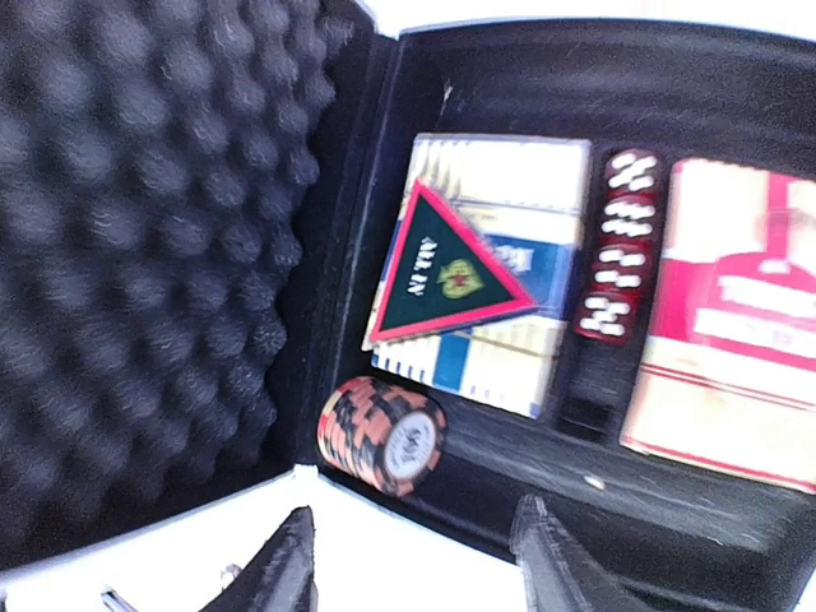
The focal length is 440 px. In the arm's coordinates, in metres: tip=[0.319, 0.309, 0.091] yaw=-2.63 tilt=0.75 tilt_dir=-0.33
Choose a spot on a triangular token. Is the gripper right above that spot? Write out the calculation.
Triangular token: pixel (446, 279)
Going straight down, the gripper lands at: (523, 450)
Offset right in the picture ≈ -0.014 m
Offset up in the picture ≈ 0.064 m
Picture right, in the arm's axes = (cos(yaw), sin(yaw)) = (cos(-2.63), sin(-2.63)) = (-0.872, -0.490)
Picture up, in the arm's axes = (-sin(yaw), cos(yaw)) = (0.490, -0.872)
Move = offset right · picture right + offset up · picture up = -0.014 · (-0.872, -0.490) + 0.064 · (0.490, -0.872) = (0.044, -0.049) m
New position = tip + move = (0.319, 0.309) + (0.044, -0.049) = (0.363, 0.260) m
Distance to move = √(0.044² + (-0.049)²) = 0.066 m
Lined up (within 0.02 m)? 0.066 ≥ 0.02, so no
